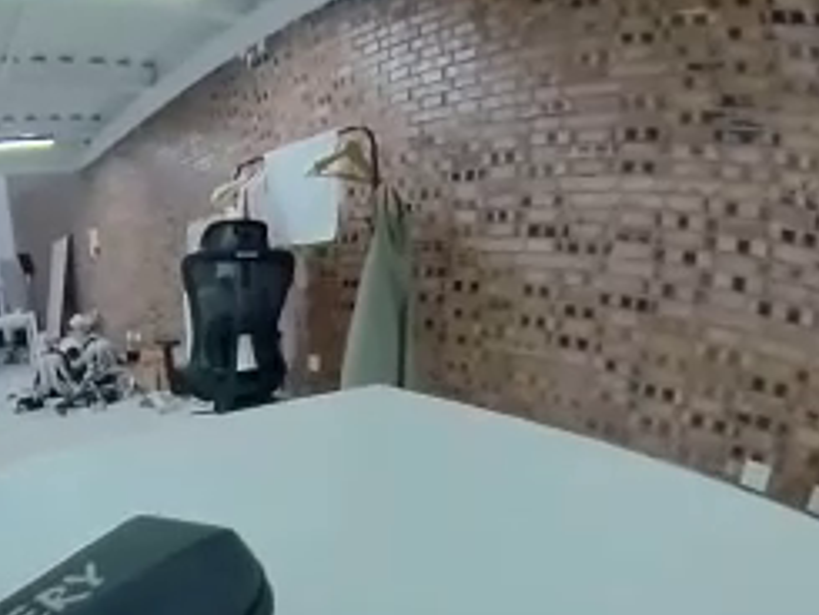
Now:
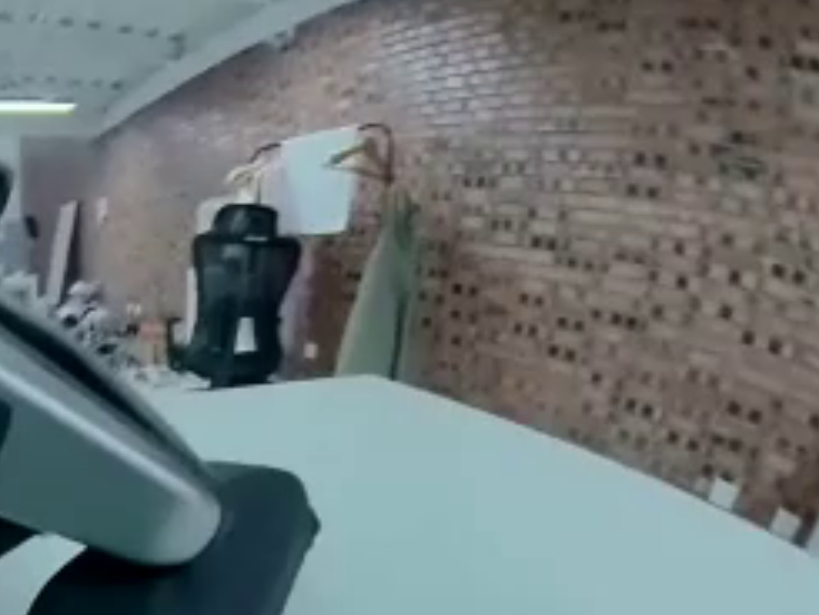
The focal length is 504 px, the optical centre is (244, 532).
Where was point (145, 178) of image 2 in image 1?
[133, 206]
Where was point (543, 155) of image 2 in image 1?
[531, 140]
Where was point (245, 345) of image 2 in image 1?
[246, 363]
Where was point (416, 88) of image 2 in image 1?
[393, 87]
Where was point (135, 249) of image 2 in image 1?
[130, 276]
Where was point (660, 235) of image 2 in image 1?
[661, 211]
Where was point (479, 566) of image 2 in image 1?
out of view
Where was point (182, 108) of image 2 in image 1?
[162, 132]
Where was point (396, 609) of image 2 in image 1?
out of view
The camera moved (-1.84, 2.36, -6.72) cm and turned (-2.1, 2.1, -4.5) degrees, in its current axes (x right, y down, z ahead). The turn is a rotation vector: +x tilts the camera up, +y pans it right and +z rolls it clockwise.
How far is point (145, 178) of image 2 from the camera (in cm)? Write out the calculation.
Same point in image 1: (133, 206)
Lens distortion: too large to triangulate
Depth by eye ≈ 431.3 cm
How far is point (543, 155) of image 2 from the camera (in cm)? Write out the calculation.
Same point in image 1: (531, 140)
Lens distortion: too large to triangulate
Depth by eye ≈ 155.3 cm
